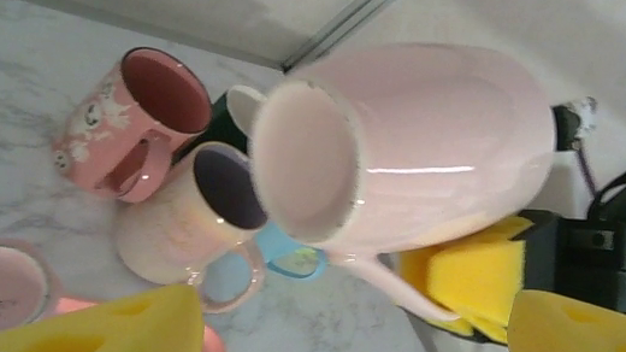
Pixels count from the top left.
Input: Poking the pink mug located at column 119, row 140 so it drifts toward the thin pink handle located at column 387, row 285: left or right side, as the camera sees it?
Output: Left
Input: Going straight to the pink mug located at column 119, row 140 from the thin pink handle located at column 387, row 285, does the wrist move toward the image's right or left side?
Output: Left
Input: Trimming the image from the top edge downward, which of the thin pink handle located at column 387, row 285 or the pink mug located at column 119, row 140 stays visible longer?
Output: The thin pink handle
